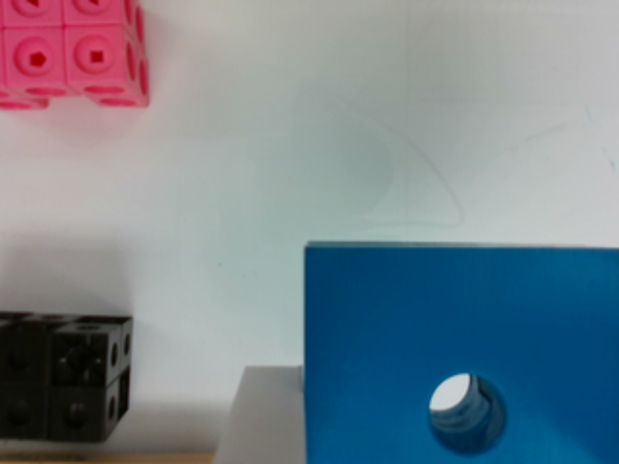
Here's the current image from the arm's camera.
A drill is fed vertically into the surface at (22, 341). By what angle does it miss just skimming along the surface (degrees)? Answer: 82
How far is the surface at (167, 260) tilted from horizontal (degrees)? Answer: 0
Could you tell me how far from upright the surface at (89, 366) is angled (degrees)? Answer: 81
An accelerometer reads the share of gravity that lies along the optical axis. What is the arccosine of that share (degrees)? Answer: 4
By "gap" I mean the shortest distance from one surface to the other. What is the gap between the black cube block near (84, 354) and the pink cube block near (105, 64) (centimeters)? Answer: 8.0
